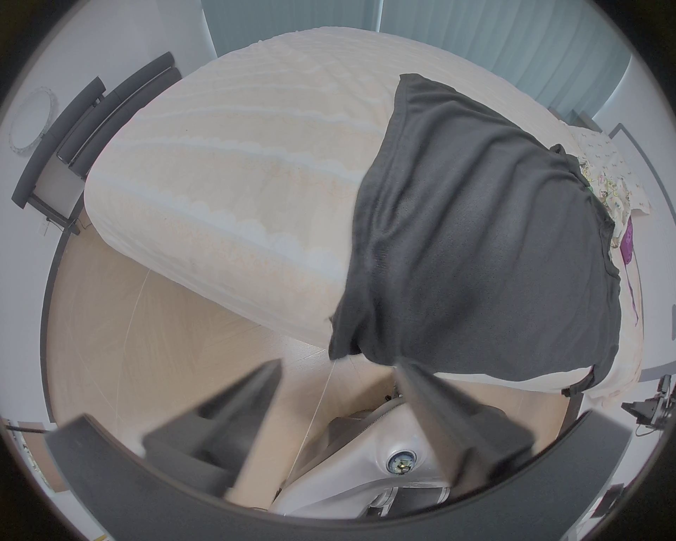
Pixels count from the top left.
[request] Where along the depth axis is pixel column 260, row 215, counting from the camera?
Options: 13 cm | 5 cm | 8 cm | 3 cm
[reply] 13 cm
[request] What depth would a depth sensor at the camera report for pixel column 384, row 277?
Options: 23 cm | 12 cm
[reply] 12 cm
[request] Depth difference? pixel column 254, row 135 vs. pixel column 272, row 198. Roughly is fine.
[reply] 2 cm
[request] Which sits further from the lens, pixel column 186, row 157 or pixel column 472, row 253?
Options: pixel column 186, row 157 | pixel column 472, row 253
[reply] pixel column 186, row 157
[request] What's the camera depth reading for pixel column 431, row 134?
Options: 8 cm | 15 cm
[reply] 15 cm
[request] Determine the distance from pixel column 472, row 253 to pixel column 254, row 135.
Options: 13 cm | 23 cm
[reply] 23 cm
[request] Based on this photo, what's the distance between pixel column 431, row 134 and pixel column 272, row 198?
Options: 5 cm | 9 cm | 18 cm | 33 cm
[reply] 18 cm
